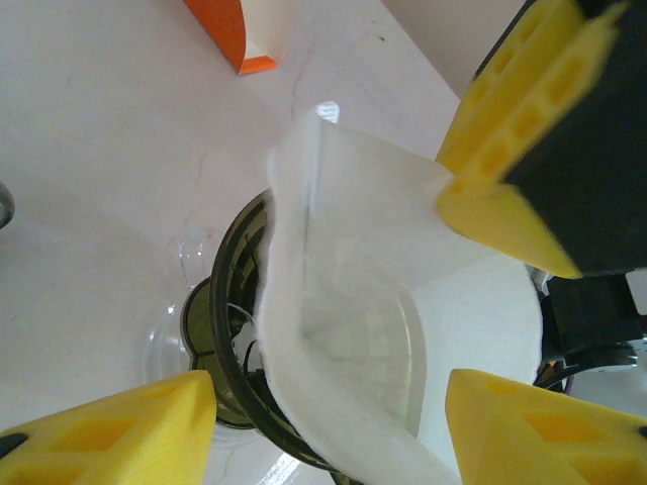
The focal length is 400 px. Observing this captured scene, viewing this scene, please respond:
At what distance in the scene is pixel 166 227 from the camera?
0.971 ft

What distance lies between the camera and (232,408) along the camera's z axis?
17.6 cm

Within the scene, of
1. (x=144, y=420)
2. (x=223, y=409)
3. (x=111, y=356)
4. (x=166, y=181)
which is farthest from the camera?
(x=166, y=181)

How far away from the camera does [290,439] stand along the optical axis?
4.55 inches

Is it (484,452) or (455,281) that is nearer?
(484,452)

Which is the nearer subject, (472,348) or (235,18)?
(472,348)

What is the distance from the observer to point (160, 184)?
30.6cm

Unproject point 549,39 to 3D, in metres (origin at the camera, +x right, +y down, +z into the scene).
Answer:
(0.060, -0.054, 0.105)

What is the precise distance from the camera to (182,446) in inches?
2.97

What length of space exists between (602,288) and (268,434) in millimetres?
317

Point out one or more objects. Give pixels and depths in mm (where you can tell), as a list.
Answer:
- dripper [227,334]: 118 mm
- filter [374,264]
- table [101,152]: 293 mm

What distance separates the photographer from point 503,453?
66mm

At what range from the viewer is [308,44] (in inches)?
18.07

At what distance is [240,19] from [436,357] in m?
0.333

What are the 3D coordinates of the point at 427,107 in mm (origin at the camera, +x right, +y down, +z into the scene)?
(139, -181, 533)

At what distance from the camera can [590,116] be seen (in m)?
0.072

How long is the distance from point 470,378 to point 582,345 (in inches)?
12.01

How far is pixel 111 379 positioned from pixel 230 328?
0.550 feet
